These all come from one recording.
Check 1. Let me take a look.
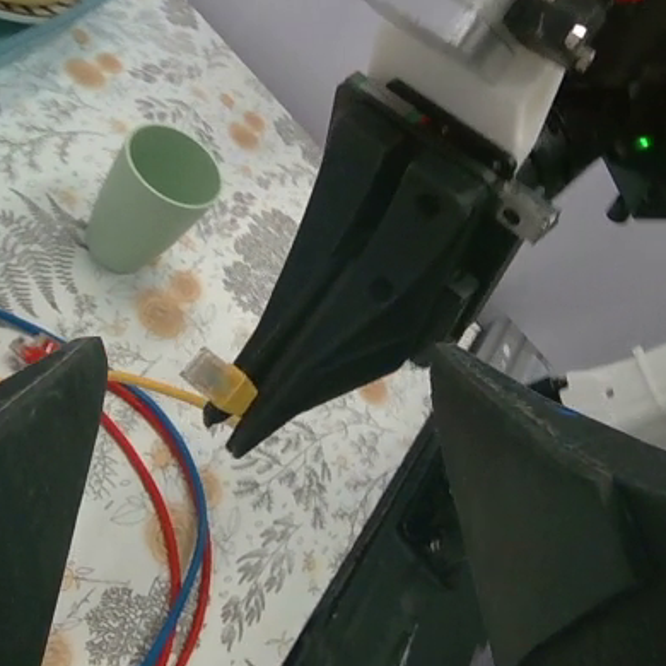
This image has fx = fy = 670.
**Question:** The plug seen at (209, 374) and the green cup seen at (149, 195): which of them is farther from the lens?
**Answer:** Probably the green cup.

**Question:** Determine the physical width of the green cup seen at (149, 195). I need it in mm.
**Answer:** Just about 68 millimetres.

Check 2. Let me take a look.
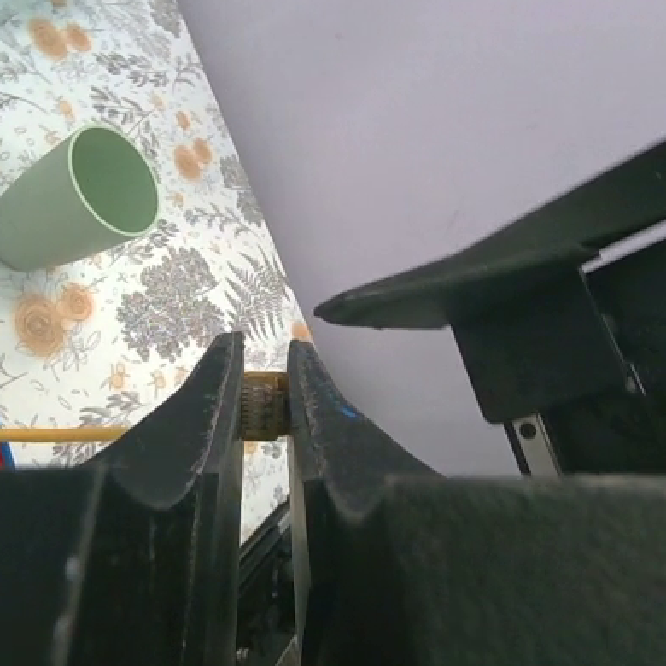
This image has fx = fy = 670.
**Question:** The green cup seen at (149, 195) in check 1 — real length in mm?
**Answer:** close to 117 millimetres

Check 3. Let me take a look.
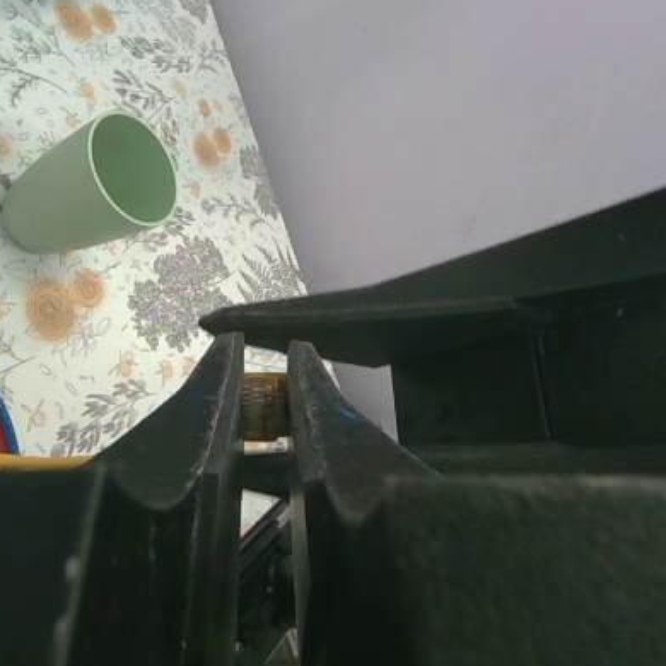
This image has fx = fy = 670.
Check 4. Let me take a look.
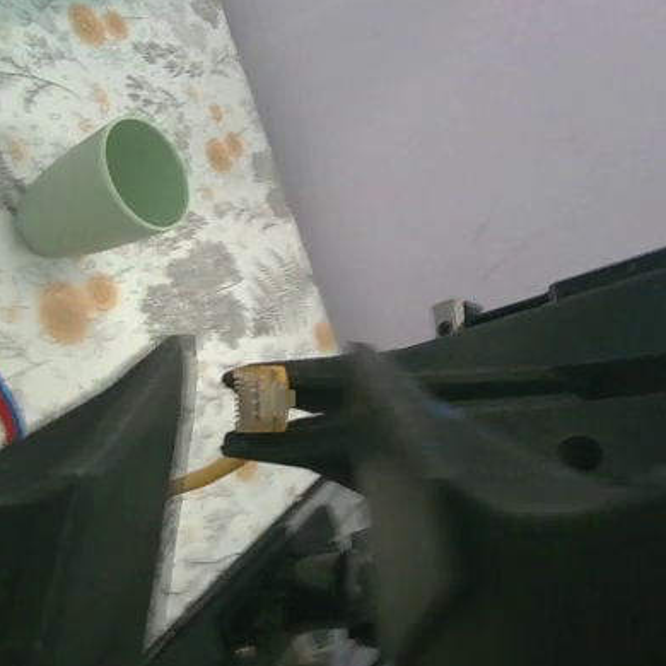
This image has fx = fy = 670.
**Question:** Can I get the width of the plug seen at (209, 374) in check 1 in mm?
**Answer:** Probably around 14 millimetres.

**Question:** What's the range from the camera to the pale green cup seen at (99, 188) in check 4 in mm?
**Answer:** Its depth is about 397 millimetres.

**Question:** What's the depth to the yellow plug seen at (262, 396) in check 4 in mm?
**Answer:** It's about 155 millimetres away.

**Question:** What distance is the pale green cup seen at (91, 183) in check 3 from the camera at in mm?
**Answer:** Looks like 393 millimetres.

